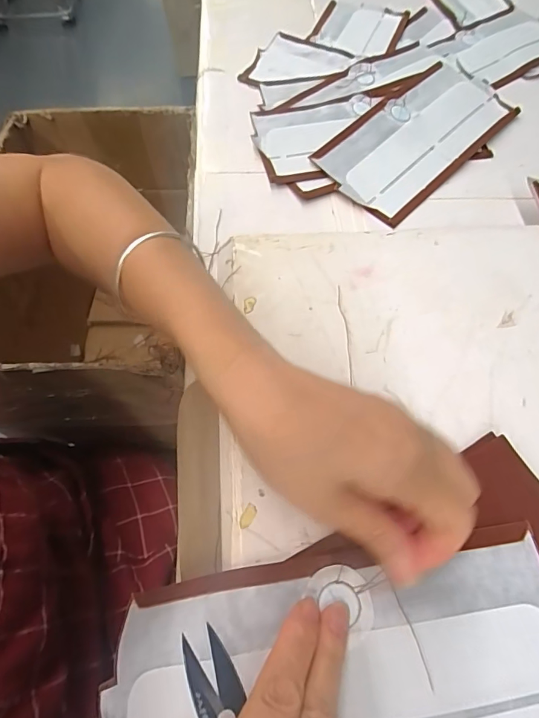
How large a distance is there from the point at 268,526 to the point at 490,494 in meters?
0.13

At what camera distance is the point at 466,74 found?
0.48 m

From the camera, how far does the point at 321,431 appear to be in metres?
0.19

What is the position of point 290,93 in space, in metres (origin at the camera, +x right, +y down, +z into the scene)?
(0.023, -0.289, 0.457)

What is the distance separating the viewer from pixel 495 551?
0.767 ft

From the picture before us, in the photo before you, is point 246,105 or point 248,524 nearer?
point 248,524

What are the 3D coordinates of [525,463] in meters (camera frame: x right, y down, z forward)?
(0.156, 0.064, 0.257)

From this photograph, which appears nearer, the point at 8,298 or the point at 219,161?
the point at 219,161

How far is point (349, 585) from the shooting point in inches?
8.71

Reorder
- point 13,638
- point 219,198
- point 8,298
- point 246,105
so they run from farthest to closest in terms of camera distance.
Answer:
point 8,298 > point 246,105 > point 219,198 > point 13,638

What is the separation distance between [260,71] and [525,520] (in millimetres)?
502

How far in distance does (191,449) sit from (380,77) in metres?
0.44

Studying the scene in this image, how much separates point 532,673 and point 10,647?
0.27 m

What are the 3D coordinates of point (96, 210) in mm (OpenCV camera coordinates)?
(-106, -91, 258)

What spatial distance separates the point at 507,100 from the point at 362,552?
50.5cm

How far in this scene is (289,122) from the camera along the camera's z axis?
432mm

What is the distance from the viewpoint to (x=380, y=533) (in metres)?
0.20

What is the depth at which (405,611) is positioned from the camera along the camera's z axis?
21.6 centimetres

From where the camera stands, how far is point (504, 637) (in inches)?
8.34

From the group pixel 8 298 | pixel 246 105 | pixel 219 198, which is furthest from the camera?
pixel 8 298

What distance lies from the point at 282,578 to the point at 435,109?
1.528 ft

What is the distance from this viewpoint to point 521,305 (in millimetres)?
316

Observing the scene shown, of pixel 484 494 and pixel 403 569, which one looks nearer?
pixel 403 569
